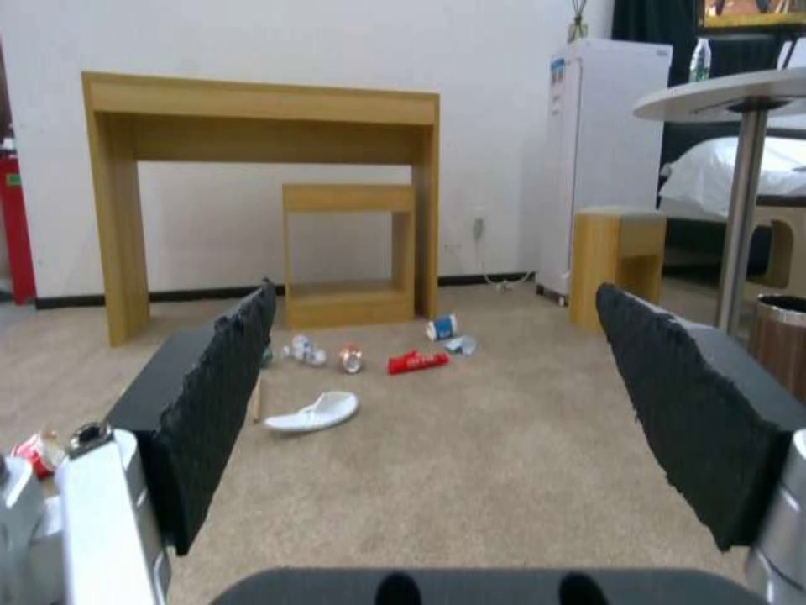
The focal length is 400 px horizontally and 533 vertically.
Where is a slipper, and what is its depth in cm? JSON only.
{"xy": [334, 406], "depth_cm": 110.2}
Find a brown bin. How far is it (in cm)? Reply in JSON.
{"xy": [779, 322], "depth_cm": 100.7}
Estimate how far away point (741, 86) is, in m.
1.169
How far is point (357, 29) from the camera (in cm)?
220.6
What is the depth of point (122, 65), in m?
1.954
